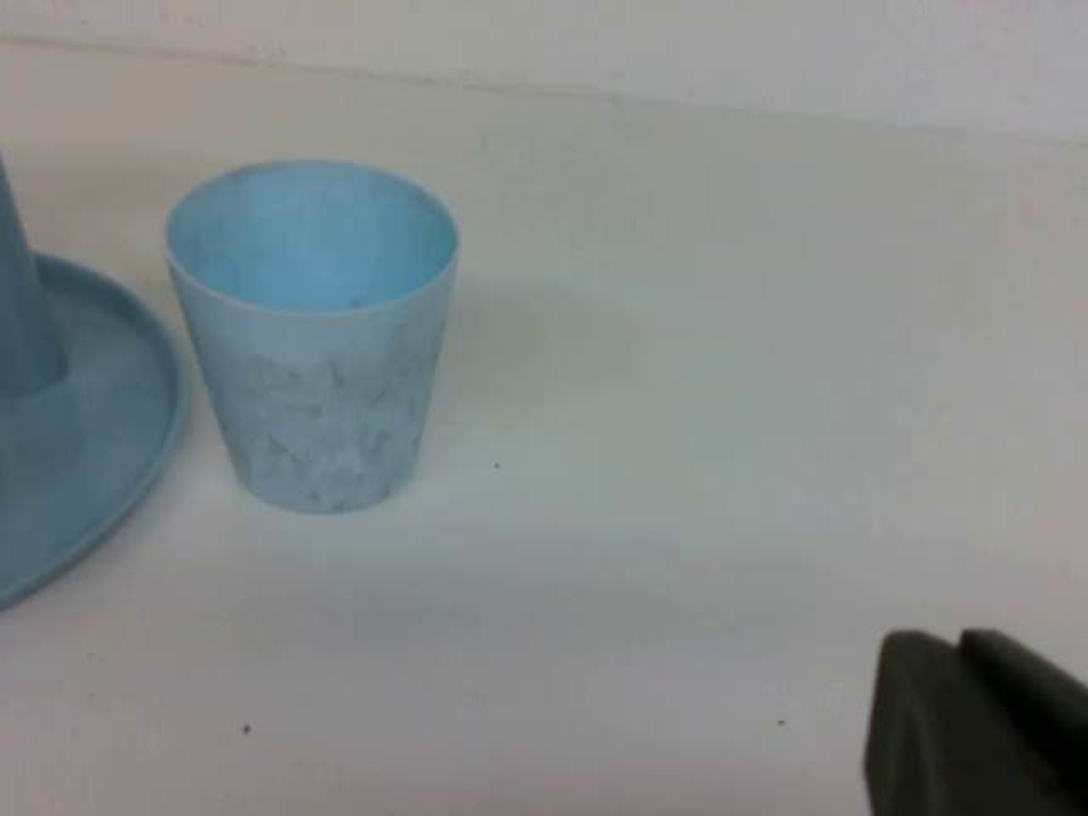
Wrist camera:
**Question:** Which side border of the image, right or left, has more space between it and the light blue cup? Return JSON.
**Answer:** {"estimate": "right"}

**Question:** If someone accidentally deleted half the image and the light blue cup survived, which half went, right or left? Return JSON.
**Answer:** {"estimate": "right"}

